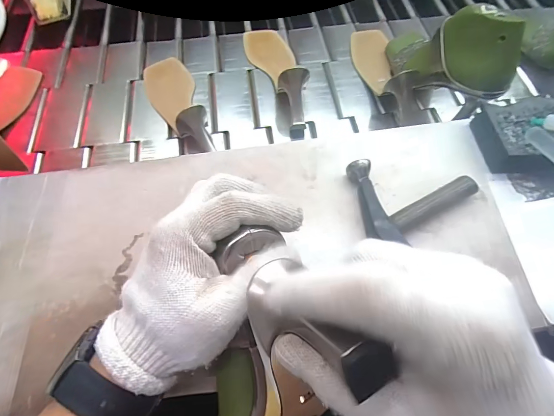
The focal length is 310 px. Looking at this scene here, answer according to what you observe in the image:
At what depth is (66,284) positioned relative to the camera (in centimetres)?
30.3

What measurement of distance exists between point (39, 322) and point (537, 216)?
51.1cm

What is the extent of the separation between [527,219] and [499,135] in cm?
9.7

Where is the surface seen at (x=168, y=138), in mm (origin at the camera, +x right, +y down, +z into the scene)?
(-159, -101, 458)

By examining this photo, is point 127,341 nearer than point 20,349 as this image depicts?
Yes

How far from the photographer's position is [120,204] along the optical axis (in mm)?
345

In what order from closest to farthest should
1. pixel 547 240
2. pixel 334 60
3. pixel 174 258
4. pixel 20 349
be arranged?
pixel 174 258, pixel 20 349, pixel 547 240, pixel 334 60

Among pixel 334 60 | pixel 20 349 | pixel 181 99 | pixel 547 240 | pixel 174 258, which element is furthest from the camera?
pixel 334 60

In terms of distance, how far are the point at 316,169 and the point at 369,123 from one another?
0.576 ft

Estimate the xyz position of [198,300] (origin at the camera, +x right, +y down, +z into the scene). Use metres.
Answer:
(-0.046, 0.054, 0.183)

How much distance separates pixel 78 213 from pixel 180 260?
0.715 ft

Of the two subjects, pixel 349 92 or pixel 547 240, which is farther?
pixel 349 92

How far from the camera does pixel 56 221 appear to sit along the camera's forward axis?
0.33 metres

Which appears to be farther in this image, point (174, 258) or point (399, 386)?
point (174, 258)

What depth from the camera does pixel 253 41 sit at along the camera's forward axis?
0.55m

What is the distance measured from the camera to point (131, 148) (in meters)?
0.45

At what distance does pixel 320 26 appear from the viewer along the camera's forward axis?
1.914 ft

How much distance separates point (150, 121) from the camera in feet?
1.54

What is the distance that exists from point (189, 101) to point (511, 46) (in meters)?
0.42

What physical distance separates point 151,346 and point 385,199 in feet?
0.91

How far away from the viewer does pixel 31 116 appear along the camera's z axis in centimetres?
46.5

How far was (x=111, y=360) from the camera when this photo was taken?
0.604ft

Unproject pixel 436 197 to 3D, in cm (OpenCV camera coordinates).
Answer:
(16.9, -1.2, 33.4)
